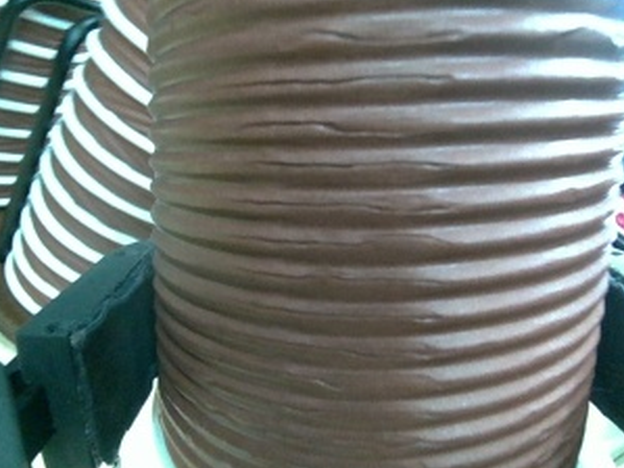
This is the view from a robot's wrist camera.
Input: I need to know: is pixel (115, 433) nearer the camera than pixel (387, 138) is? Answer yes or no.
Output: No
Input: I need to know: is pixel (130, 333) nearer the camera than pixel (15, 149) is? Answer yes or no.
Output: Yes
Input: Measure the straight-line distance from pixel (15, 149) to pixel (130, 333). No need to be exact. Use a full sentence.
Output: The segment joining pixel (15, 149) and pixel (130, 333) has a length of 188 mm.
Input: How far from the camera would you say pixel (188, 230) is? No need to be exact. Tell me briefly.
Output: The camera sees pixel (188, 230) at a depth of 62 mm.
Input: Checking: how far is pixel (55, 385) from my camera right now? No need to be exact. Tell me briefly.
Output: Pixel (55, 385) appears at a camera distance of 63 mm.
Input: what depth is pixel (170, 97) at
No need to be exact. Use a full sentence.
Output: In this image, the depth of pixel (170, 97) is roughly 63 mm.
